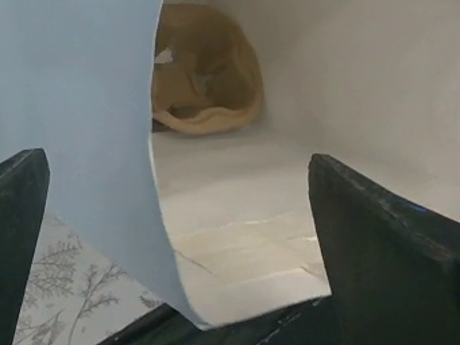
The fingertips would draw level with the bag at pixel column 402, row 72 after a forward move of 12.3 centimeters.
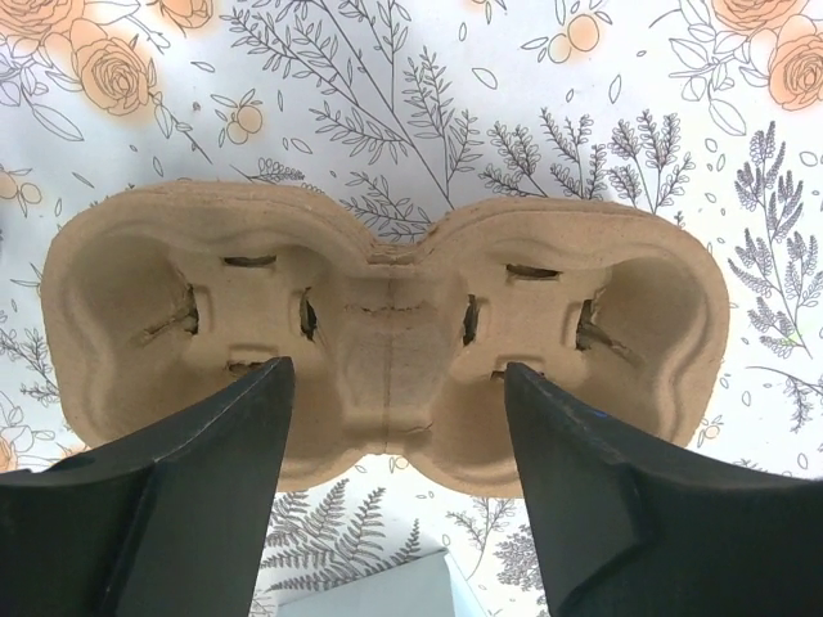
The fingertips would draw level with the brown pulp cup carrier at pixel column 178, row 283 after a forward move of 3.1 centimeters.
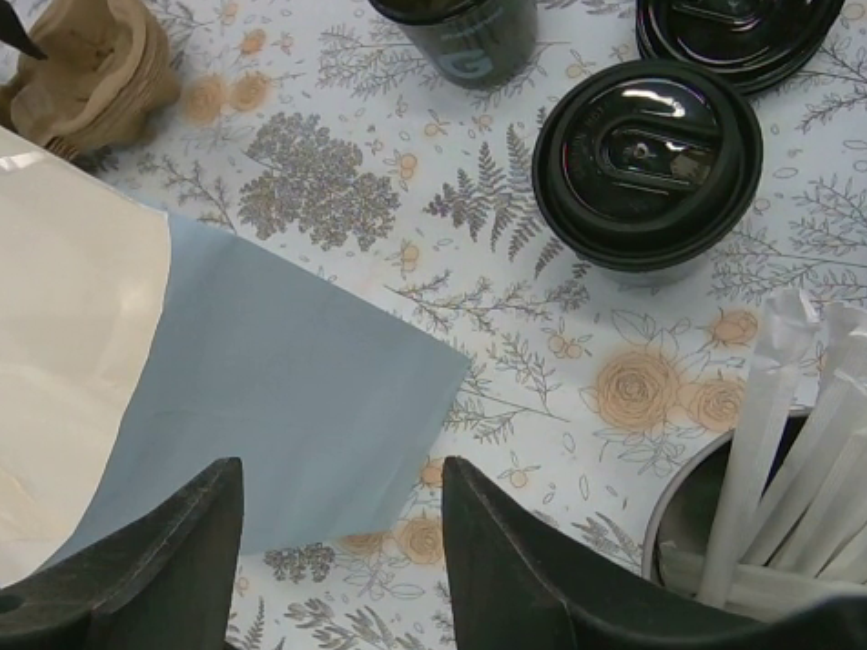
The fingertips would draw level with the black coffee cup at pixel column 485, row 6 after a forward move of 27.6 centimeters.
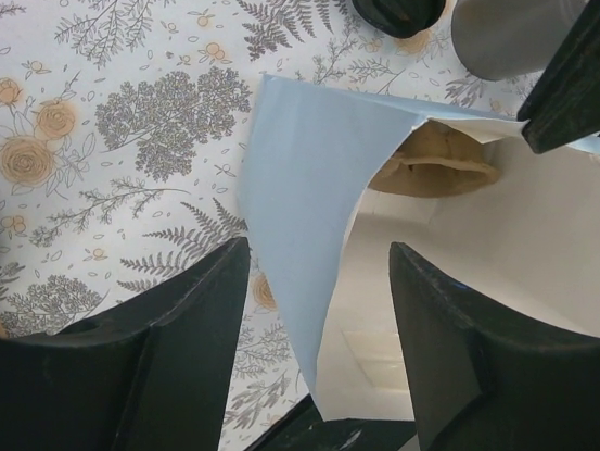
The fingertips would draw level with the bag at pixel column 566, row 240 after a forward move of 8.0 centimeters.
